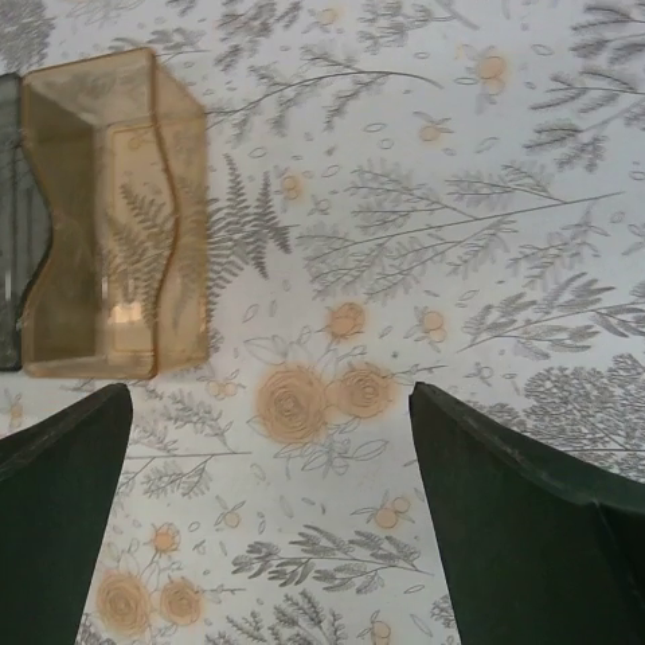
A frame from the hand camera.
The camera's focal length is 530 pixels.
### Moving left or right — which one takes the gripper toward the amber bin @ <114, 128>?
left

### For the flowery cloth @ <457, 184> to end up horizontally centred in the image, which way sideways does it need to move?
left

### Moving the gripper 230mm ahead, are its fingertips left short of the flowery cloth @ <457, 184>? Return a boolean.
false

